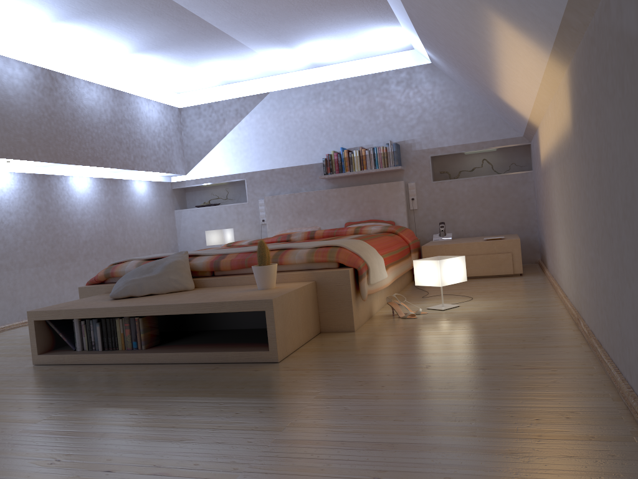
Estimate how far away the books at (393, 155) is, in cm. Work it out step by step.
Edge pixels: (390, 140), (393, 166)
Real size ≈ 27.9 cm
Apparent size = √((393 - 390)² + (166 - 140)²) = 26 px
Focal length ≈ 550 px
Distance from the camera = focal length × real size / apparent size = 550 × 27.9 / 26 = 590.2 cm
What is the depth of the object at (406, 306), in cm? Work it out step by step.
Edge pixels: (389, 296), (427, 313)
Real size ≈ 27.0 cm
Apparent size = √((427 - 389)² + (313 - 296)²) = 42 px
Distance from the camera = focal length × real size / apparent size = 550 × 27.0 / 42 = 353.6 cm
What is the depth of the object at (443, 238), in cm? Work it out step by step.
Edge pixels: (433, 237), (452, 236)
Real size ≈ 20.0 cm
Apparent size = √((452 - 433)² + (237 - 236)²) = 19 px
Distance from the camera = focal length × real size / apparent size = 550 × 20.0 / 19 = 578.9 cm
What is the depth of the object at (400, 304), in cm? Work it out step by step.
Edge pixels: (395, 294), (412, 318)
Real size ≈ 18.8 cm
Apparent size = √((412 - 395)² + (318 - 294)²) = 29 px
Distance from the camera = focal length × real size / apparent size = 550 × 18.8 / 29 = 356.6 cm
